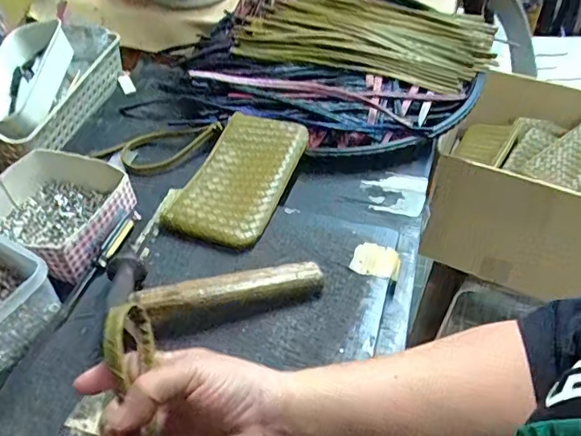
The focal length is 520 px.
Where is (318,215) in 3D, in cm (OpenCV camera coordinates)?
(3.2, -0.3, 58.7)

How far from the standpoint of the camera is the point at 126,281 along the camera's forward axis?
49.5cm

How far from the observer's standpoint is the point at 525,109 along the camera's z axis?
94.9cm

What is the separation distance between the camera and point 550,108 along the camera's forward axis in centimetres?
95.6

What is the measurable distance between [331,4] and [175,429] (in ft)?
2.546

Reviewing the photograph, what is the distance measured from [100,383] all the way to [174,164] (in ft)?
1.330

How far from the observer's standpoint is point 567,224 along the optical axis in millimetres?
800

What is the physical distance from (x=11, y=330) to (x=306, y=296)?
0.947 ft

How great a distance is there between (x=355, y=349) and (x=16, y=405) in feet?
0.975

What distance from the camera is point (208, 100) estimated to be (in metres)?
0.710

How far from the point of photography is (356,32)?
31.55 inches

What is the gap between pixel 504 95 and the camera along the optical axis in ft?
2.926

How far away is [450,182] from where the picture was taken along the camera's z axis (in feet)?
2.668

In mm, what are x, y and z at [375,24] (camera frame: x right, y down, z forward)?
(133, -304, 810)

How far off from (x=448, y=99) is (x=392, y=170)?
0.515ft

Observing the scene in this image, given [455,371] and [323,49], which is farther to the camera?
[323,49]

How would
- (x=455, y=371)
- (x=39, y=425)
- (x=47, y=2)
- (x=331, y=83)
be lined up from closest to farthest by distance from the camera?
1. (x=455, y=371)
2. (x=39, y=425)
3. (x=331, y=83)
4. (x=47, y=2)

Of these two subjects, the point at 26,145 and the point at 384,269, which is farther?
the point at 26,145

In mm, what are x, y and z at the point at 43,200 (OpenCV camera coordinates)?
(-295, -21, 613)

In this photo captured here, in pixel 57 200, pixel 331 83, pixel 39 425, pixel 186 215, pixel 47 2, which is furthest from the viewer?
pixel 47 2

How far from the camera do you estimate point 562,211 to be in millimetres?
784

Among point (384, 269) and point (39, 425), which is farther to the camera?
point (384, 269)

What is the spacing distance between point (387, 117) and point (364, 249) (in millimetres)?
228
